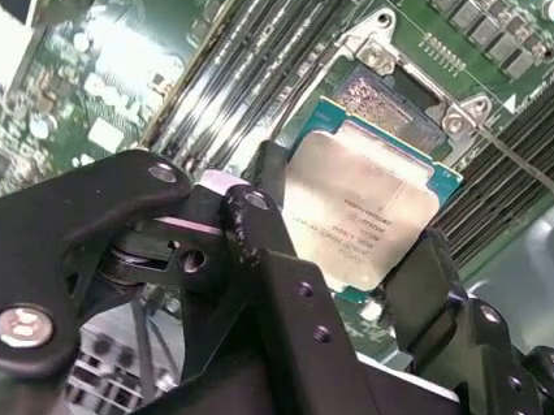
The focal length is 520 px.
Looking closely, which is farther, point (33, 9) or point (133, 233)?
point (33, 9)

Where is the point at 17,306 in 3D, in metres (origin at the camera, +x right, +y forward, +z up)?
(-0.031, 0.063, -0.012)

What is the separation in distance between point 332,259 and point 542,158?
0.134m

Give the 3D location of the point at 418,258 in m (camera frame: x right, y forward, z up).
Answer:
(0.040, 0.143, -0.014)

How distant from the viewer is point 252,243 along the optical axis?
0.317ft

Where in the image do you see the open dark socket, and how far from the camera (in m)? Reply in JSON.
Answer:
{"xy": [392, 98], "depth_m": 0.220}

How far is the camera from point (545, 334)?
0.201 meters

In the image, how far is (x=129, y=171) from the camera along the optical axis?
101 millimetres

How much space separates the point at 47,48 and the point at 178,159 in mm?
71

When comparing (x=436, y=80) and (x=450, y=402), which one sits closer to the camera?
(x=450, y=402)

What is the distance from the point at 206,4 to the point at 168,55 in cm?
2.7

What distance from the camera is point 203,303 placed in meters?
0.108

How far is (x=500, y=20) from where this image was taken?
0.668ft

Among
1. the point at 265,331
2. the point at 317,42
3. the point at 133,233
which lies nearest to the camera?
the point at 265,331

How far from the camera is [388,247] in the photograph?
0.150 meters

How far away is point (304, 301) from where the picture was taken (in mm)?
82

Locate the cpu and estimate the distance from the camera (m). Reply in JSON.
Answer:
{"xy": [366, 208], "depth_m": 0.143}

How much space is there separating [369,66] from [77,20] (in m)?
0.123

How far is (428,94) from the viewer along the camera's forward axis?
0.719 ft
